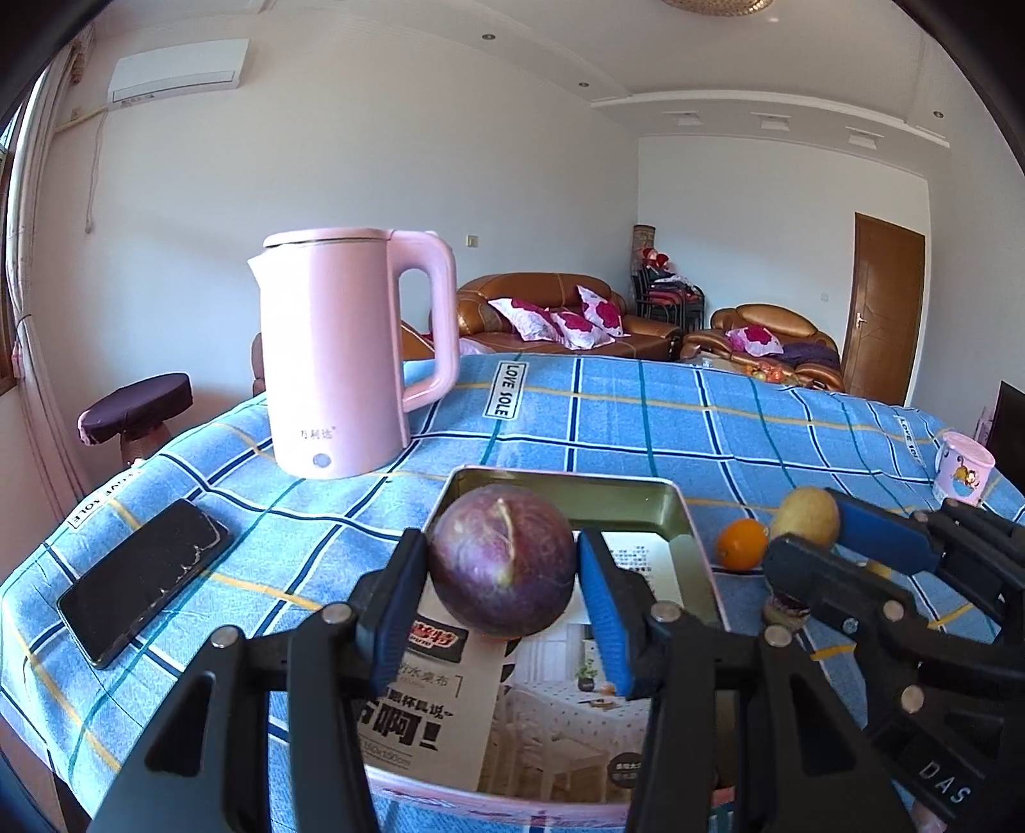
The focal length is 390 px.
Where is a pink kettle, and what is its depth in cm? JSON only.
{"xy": [339, 400], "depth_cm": 30.9}
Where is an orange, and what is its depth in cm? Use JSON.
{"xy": [742, 544], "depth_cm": 21.3}
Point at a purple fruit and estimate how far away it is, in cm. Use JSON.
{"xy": [503, 550], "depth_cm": 10.0}
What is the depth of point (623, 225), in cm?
376.1
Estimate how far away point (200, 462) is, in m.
0.286
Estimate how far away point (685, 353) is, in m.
3.062
